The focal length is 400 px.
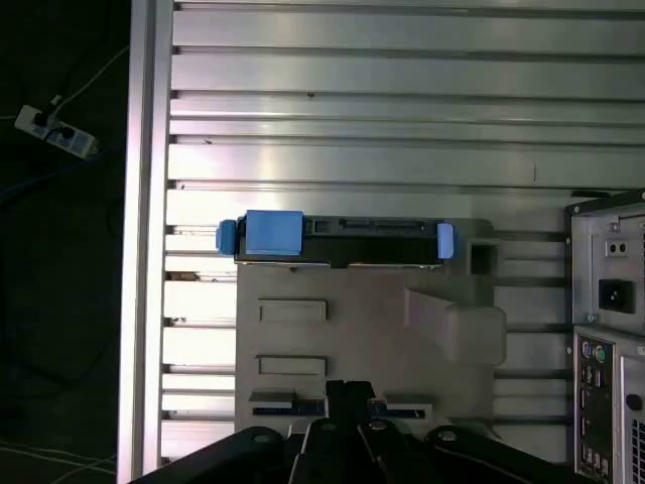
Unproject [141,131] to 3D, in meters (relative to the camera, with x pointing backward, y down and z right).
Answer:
(-0.344, -0.099, -0.154)

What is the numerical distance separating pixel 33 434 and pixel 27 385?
141 mm

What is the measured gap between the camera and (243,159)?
0.35 m

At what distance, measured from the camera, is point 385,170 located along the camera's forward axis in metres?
0.34

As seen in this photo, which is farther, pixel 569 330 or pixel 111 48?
pixel 111 48

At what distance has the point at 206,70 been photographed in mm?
348

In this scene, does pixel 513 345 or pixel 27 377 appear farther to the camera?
pixel 27 377

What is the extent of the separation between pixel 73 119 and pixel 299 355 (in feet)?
3.89

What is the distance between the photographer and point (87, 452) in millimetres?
1145

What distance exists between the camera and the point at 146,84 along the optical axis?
0.35 meters

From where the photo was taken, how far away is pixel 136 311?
34.0 cm

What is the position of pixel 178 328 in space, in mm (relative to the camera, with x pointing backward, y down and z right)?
(-341, 70, -121)

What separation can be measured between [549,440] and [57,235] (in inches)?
49.94

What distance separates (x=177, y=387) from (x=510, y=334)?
28.8cm

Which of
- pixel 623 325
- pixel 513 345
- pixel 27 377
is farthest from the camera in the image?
pixel 27 377

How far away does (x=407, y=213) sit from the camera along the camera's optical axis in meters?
0.34

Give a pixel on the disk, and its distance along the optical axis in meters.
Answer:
[334, 234], 0.189 meters

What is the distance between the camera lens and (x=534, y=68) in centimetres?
34.7
